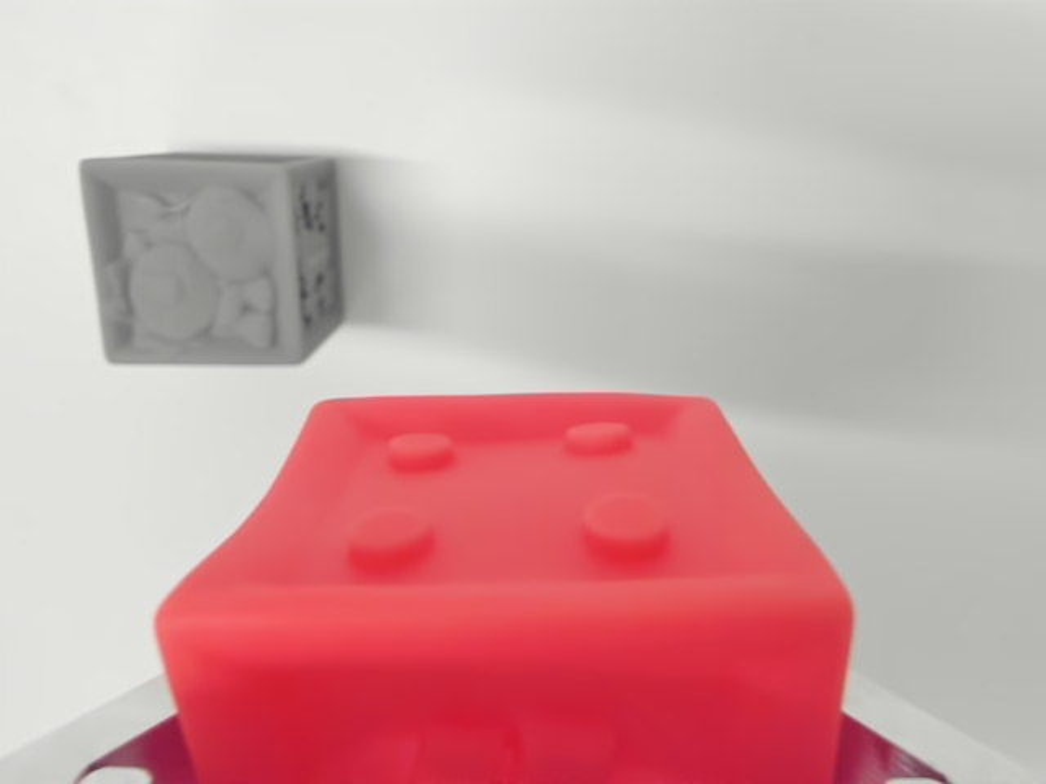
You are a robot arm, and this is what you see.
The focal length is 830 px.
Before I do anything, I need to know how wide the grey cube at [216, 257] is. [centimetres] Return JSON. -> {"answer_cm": 7.0}
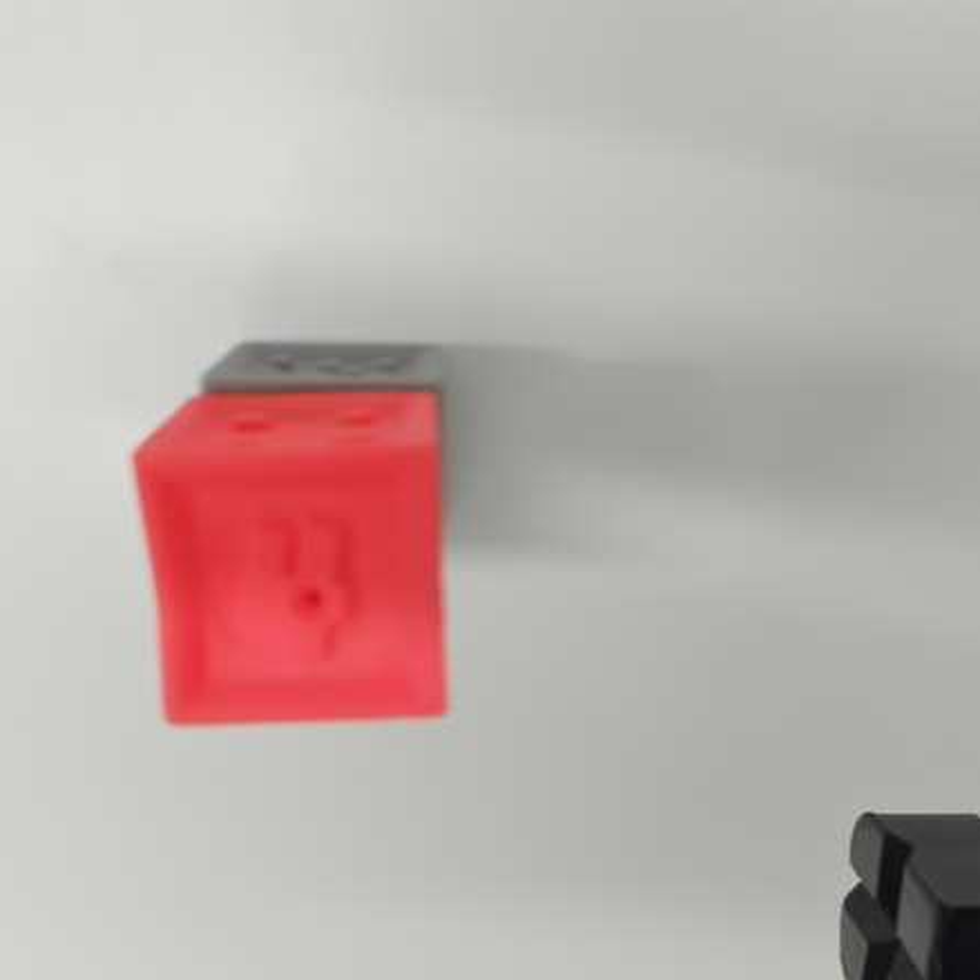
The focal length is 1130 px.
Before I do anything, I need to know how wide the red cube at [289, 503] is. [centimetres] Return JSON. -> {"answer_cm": 5.2}
